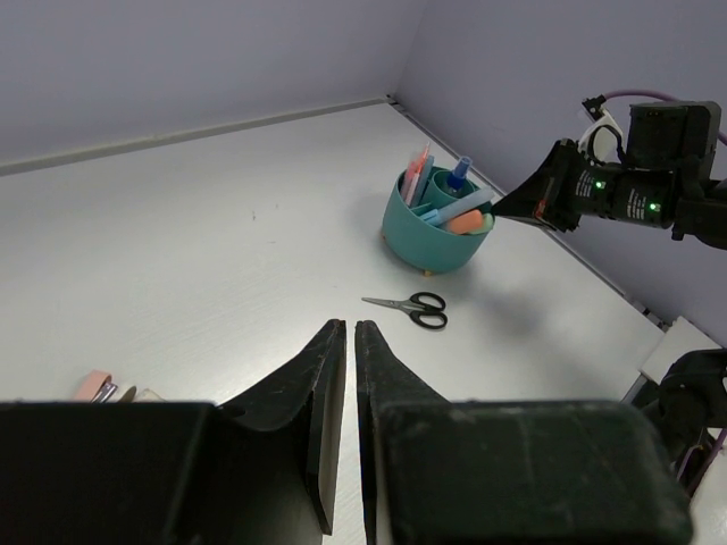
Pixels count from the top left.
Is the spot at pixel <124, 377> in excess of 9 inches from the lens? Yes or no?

yes

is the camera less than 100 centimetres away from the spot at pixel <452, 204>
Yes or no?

yes

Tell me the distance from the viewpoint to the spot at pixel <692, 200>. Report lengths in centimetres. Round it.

It's about 41 centimetres away.

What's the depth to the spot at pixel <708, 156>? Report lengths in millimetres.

Around 417 millimetres.

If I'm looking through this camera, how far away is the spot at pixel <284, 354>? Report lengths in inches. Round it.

Around 20 inches.

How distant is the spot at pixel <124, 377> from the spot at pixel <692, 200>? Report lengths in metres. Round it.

Around 0.57 metres, point to point.

